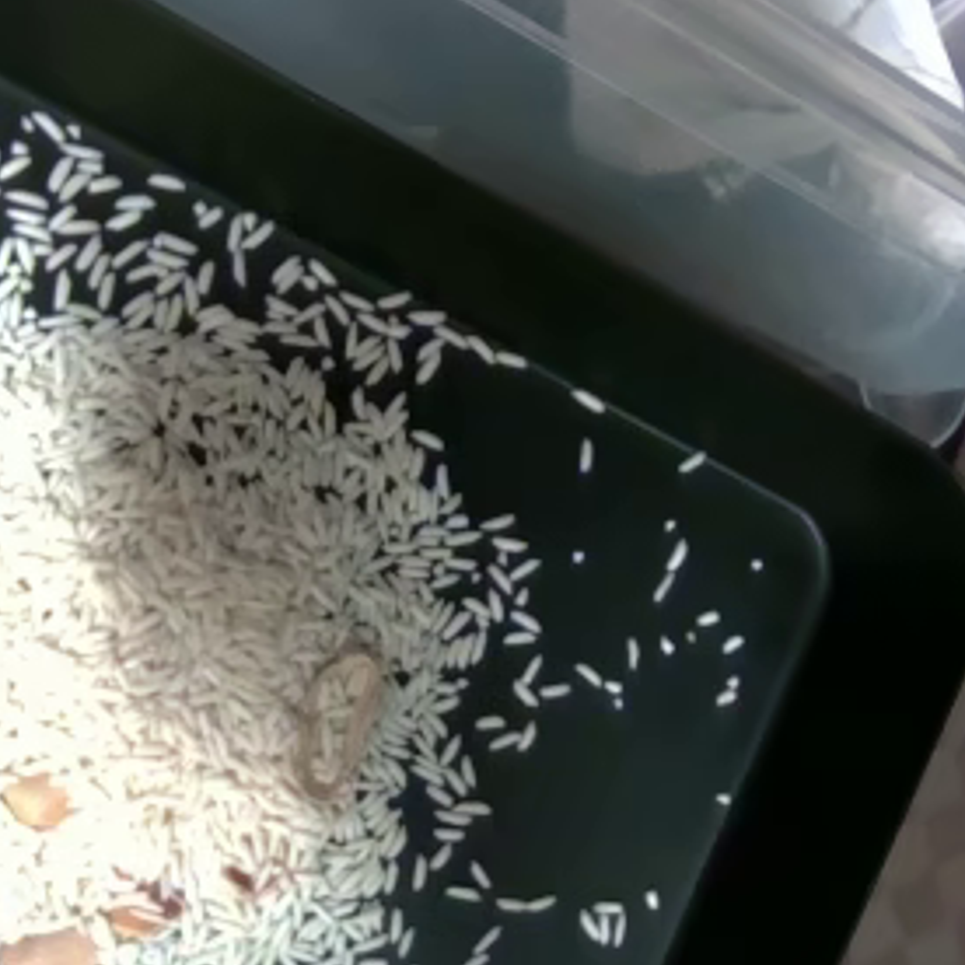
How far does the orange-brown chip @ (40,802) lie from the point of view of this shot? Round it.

About 8 in.

